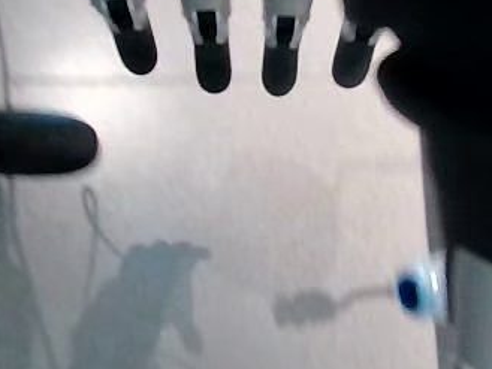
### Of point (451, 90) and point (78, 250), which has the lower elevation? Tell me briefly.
It's point (78, 250).

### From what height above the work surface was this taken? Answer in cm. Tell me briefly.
The camera is at 55.2 cm.

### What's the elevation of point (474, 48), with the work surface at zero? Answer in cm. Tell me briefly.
It's 47.5 cm up.

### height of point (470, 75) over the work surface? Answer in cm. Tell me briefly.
Its height is 47.0 cm.

